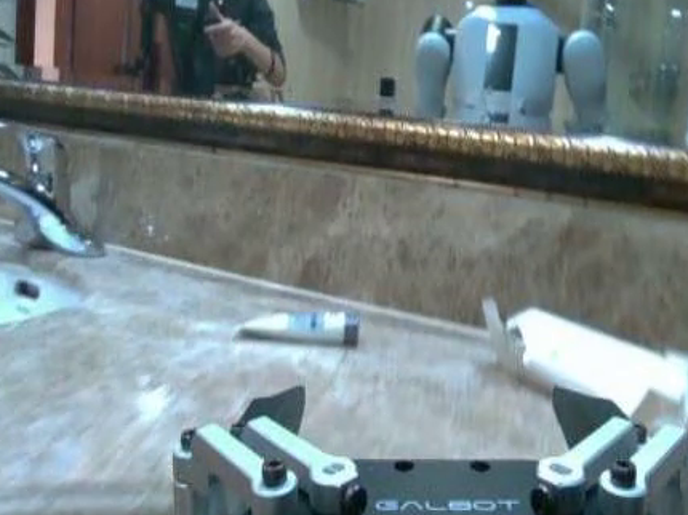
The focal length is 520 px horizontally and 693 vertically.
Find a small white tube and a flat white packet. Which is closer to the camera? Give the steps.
Small white tube: at (300, 328), depth ≈ 49.6 cm
Flat white packet: at (589, 360), depth ≈ 43.8 cm
Depths: 43.8 < 49.6
Closer to the camera: flat white packet
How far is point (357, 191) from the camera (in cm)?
65.9
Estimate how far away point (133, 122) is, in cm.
76.8
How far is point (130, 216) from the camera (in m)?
0.778
